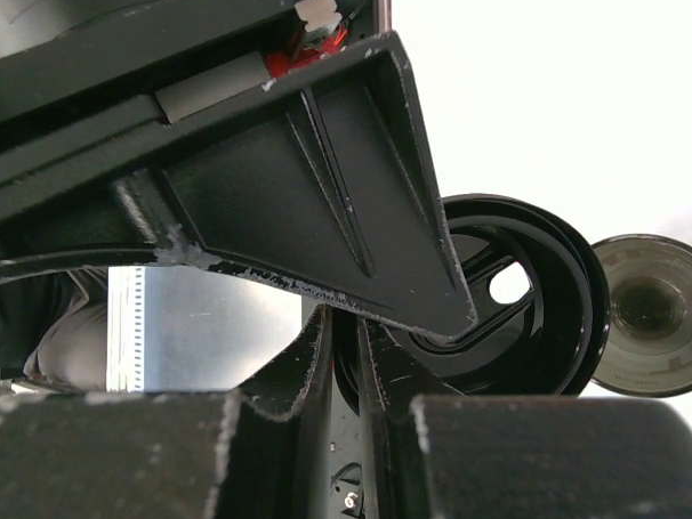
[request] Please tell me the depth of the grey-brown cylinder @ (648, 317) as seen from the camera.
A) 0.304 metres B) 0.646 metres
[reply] A
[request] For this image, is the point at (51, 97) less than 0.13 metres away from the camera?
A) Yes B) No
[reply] A
